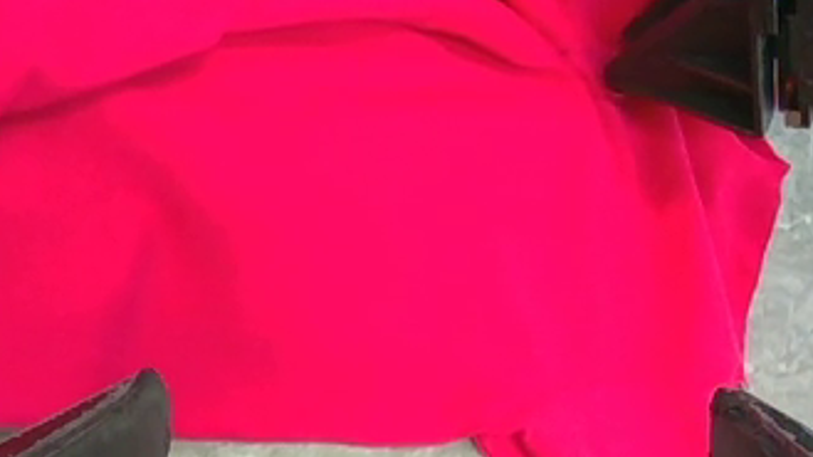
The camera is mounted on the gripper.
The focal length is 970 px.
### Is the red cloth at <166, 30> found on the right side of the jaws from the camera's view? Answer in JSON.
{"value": false}

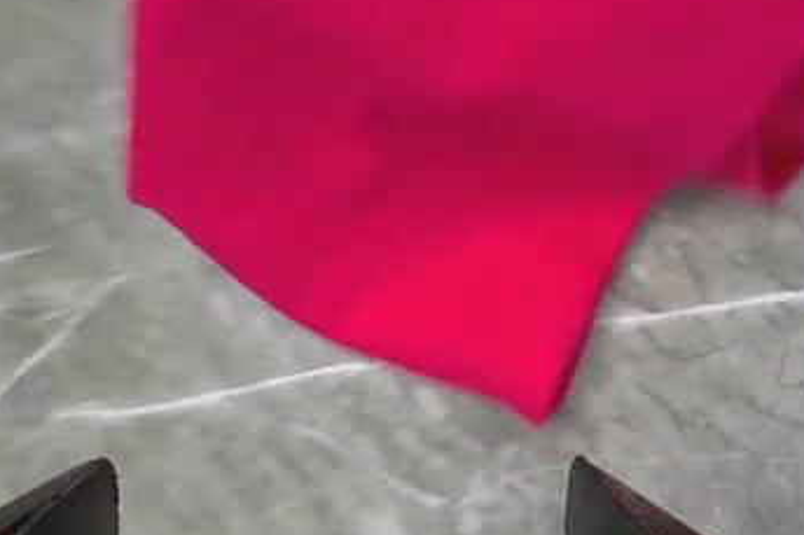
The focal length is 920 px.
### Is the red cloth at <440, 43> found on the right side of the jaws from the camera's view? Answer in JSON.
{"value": true}

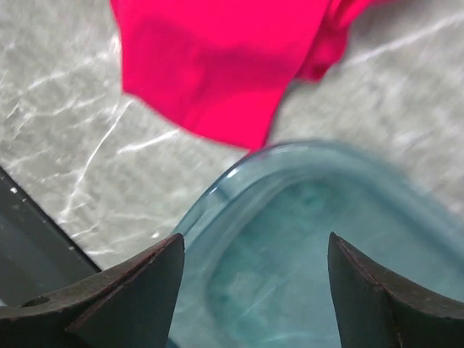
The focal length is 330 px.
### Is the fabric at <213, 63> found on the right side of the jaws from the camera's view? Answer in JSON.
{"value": false}

